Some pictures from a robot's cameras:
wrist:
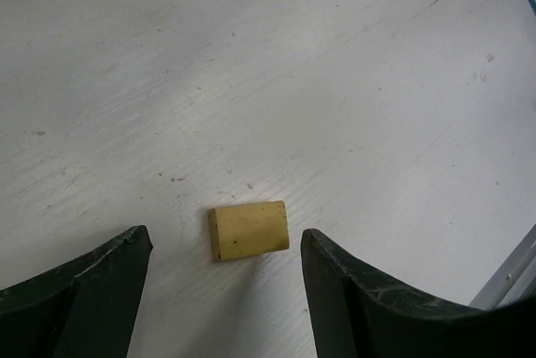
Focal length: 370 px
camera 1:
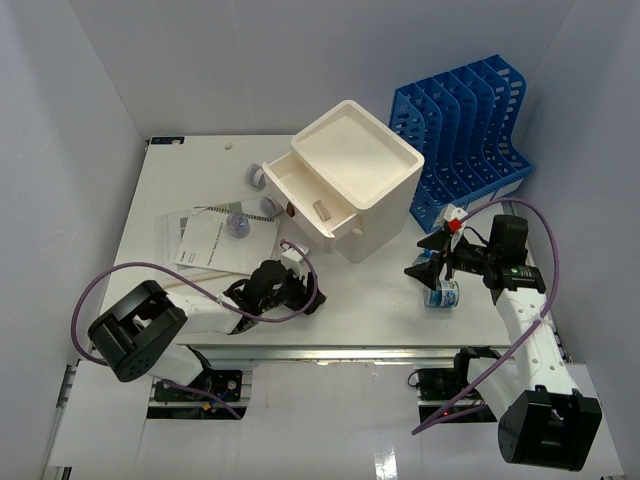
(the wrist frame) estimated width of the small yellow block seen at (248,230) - 2.2 centimeters
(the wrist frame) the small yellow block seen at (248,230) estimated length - 3.4 centimeters
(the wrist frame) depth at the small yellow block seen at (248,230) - 15.6 centimeters
